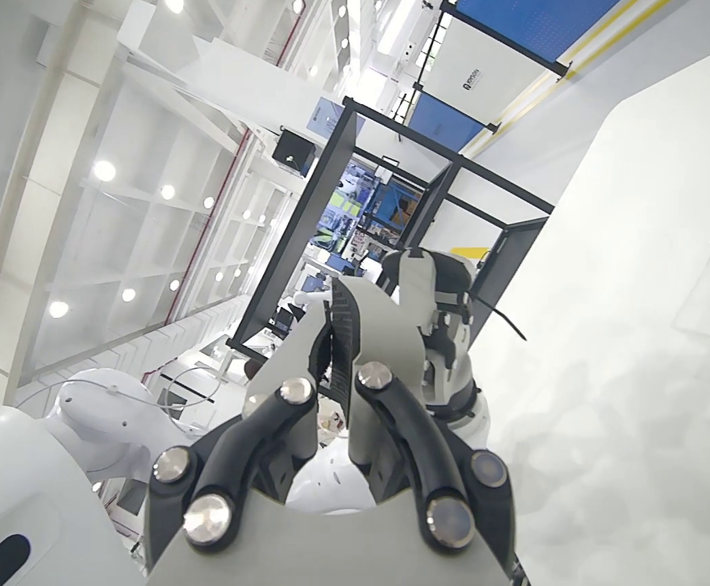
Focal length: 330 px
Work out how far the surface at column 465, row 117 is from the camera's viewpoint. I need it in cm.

386.4 centimeters

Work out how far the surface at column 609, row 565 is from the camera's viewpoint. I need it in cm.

24.3 centimeters

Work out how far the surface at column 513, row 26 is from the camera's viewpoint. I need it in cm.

244.0 centimeters

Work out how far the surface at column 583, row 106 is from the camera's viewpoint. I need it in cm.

210.3 centimeters

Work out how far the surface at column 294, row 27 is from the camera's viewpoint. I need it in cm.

379.7 centimeters

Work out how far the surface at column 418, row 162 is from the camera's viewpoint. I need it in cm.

348.1 centimeters

